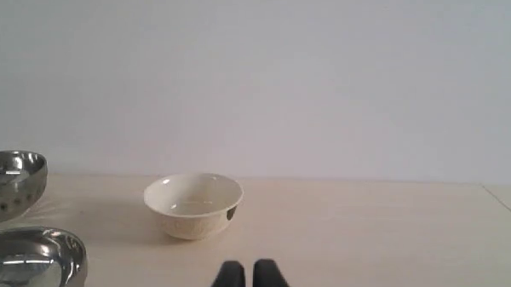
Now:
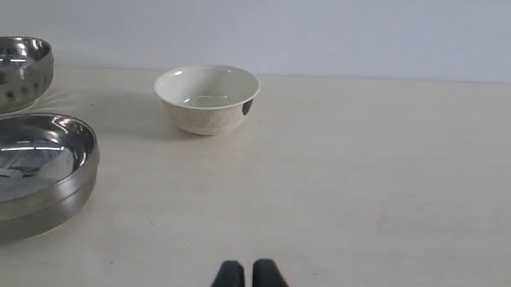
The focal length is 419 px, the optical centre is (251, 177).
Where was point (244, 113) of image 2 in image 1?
[229, 218]
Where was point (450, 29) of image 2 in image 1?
[413, 136]
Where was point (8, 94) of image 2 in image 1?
[2, 206]
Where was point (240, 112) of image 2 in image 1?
[225, 218]
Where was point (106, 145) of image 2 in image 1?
[93, 254]
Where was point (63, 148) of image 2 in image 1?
[52, 261]
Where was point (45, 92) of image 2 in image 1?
[37, 201]
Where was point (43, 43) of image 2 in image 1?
[39, 156]
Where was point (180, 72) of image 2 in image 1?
[168, 181]
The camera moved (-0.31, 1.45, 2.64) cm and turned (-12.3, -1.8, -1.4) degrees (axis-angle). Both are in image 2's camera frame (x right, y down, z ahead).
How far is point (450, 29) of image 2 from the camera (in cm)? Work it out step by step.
Match in image 1: (413, 136)
Lens distortion: small
Corrected for the turn = (413, 136) rotated by (12.3, 1.8, 1.4) degrees = (438, 45)
Shift in y = 45 - 29 = 16 px
Pixels from centre = 45 - 177 = -132 px
Depth = (focal length × move down - pixels from centre × move ahead) / shift = (419 × 1.45 - (-132) × 2.64) / 16 = (607.55 - (-348.48)) / 16 = 956.03 / 16 = 59.8 cm
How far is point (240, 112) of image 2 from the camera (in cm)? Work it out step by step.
Match in image 1: (225, 218)
Lens distortion: small
Corrected for the turn = (225, 218) rotated by (12.3, 1.8, 1.4) degrees = (238, 127)
Shift in y = 127 - 112 = 15 px
Pixels from centre = 127 - 177 = -50 px
Depth = (focal length × move down - pixels from centre × move ahead) / shift = (419 × 1.45 - (-50) × 2.64) / 15 = (607.55 - (-132)) / 15 = 739.55 / 15 = 49.3 cm
